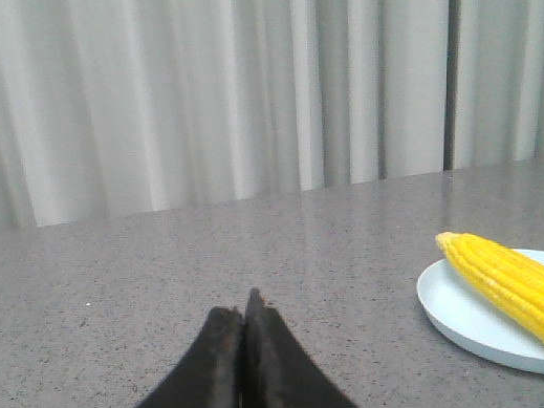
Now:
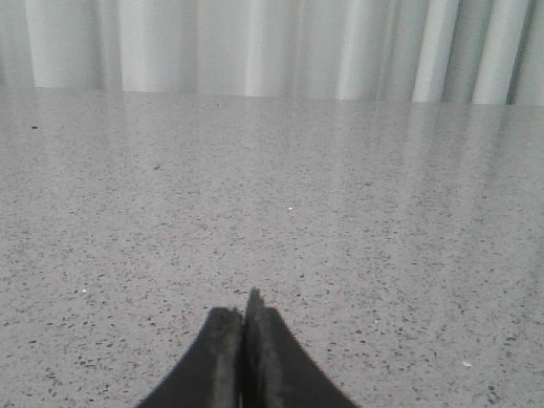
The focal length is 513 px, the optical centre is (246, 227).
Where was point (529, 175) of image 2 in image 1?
[398, 265]
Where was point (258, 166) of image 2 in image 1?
[174, 300]
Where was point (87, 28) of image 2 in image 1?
out of view
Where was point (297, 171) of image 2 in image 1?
[208, 299]
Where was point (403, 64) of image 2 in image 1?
[286, 160]
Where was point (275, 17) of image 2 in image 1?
[167, 140]
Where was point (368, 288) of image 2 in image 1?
out of view
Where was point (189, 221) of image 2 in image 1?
[119, 384]
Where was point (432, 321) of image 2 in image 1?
out of view
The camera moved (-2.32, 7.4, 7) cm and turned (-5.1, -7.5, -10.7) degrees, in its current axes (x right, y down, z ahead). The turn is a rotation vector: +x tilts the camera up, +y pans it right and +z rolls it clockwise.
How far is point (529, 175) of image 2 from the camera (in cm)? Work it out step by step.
In image 1: (398, 265)
Lens distortion: small
Without the rotation = (398, 265) rotated by (5.1, 7.5, 10.7) degrees = (467, 255)
Shift in y = 255 - 175 = 80 px
Pixels from centre = 255 - 227 = 28 px
Depth = (focal length * move down - pixels from centre * move ahead) / shift = (513 * 7.4 - 28 * 7) / 80 = (3796.2 - 196) / 80 = 3600.2 / 80 = 45.0 cm
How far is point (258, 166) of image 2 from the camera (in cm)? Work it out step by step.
In image 1: (174, 300)
Lens distortion: small
Without the rotation = (174, 300) rotated by (5.1, 7.5, 10.7) degrees = (234, 245)
Shift in y = 245 - 166 = 79 px
Pixels from centre = 245 - 227 = 18 px
Depth = (focal length * move down - pixels from centre * move ahead) / shift = (513 * 7.4 - 18 * 7) / 79 = (3796.2 - 126) / 79 = 3670.2 / 79 = 46.5 cm
